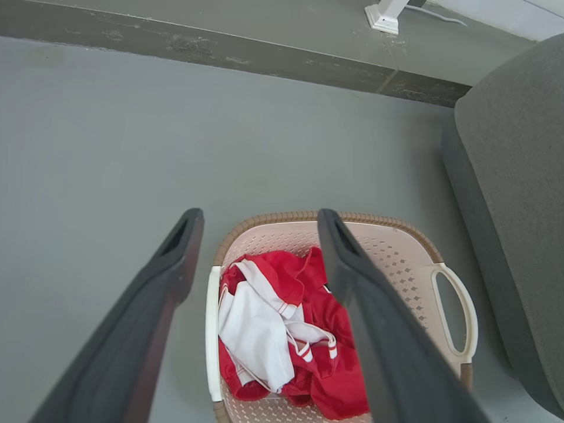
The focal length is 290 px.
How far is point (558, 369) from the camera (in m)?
0.343
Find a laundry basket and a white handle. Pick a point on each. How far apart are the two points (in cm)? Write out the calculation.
Laundry basket: at (403, 253), depth ≈ 37.3 cm
White handle: at (463, 354), depth ≈ 30.1 cm
Gap in the image plane ≈ 10.4 cm
Depth gap = 37.3 - 30.1 = 7.2 cm
Straight-line distance = sqrt(gap in the image plane^2 + depth gap^2) = sqrt(10.4^2 + 7.2^2) = 12.6 cm
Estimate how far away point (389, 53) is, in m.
0.603
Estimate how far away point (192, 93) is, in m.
0.521
